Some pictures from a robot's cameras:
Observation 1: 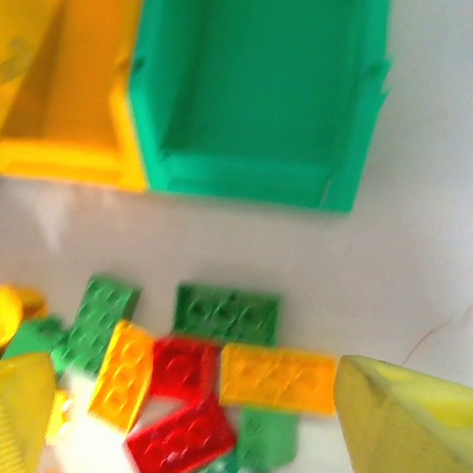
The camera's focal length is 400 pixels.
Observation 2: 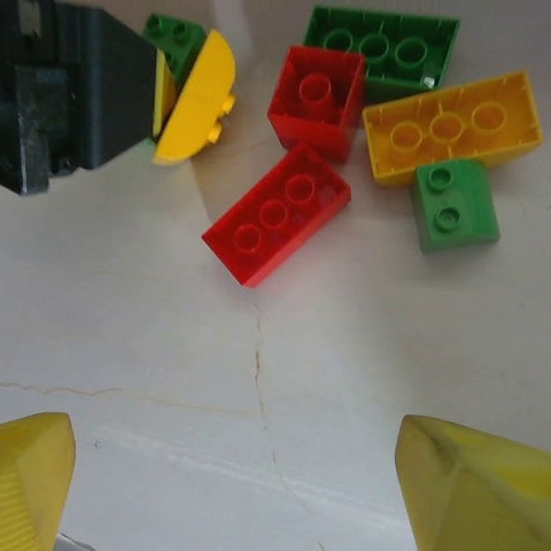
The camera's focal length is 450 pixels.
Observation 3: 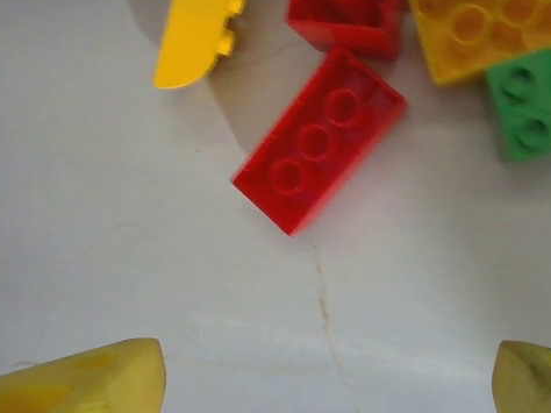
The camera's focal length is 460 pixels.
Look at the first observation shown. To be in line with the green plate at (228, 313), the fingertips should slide 2.0 cm to the right.
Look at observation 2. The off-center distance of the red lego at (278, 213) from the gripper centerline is 1.9 cm to the right.
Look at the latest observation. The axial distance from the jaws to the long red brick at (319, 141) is 8.8 cm.
